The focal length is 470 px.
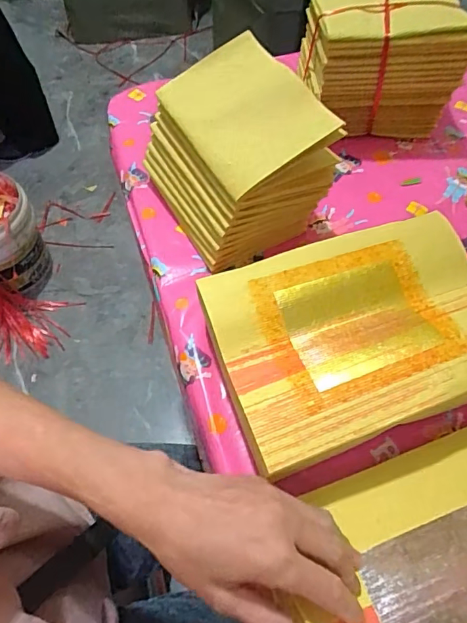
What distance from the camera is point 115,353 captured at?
1274mm

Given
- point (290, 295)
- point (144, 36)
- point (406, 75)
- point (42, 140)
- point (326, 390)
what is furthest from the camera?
point (144, 36)

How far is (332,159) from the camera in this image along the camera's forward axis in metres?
0.414

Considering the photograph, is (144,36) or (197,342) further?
(144,36)

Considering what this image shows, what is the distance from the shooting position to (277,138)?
395mm

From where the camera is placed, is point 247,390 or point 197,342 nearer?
point 247,390

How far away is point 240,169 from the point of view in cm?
39.6

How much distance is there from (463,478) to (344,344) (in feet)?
0.451

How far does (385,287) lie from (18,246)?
1057mm

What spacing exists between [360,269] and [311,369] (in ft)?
0.328

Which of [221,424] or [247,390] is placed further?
[221,424]

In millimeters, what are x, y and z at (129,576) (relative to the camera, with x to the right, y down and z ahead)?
(-112, 285, 531)

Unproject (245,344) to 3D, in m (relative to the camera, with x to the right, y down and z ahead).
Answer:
(0.009, 0.025, 0.365)

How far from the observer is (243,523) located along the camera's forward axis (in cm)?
29.2

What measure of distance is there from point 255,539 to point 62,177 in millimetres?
1489

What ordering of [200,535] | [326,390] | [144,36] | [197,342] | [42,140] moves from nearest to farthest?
[200,535]
[326,390]
[197,342]
[42,140]
[144,36]

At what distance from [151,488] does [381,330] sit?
0.669 ft

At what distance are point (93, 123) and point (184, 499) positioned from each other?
1.642 metres

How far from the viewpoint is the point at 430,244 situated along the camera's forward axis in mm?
403

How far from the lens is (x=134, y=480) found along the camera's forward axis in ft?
0.984

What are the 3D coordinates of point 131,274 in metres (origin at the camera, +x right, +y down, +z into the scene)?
(-0.298, -0.111, 1.363)

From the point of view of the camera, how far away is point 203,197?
44.2cm

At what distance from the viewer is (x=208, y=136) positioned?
0.420 metres
